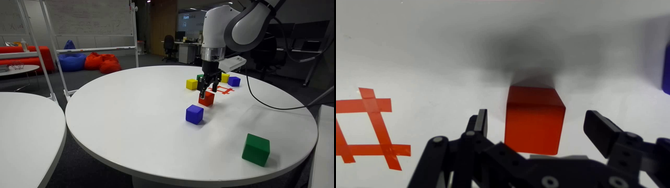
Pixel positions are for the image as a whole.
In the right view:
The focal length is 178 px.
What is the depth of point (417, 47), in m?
0.192
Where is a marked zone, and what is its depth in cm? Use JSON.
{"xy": [378, 122], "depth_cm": 23.1}
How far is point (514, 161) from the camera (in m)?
0.085
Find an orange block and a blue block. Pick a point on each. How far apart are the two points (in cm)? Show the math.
Orange block: pixel (535, 130), depth ≈ 15.7 cm
Blue block: pixel (667, 70), depth ≈ 17.2 cm
Difference in the image plane ≈ 14.2 cm
Depth difference = 17.2 - 15.7 = 1.5 cm
Distance = √(difference in the image plane² + depth difference²) = √(14.2² + 1.5²) = 14.3 cm
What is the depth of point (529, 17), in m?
0.173
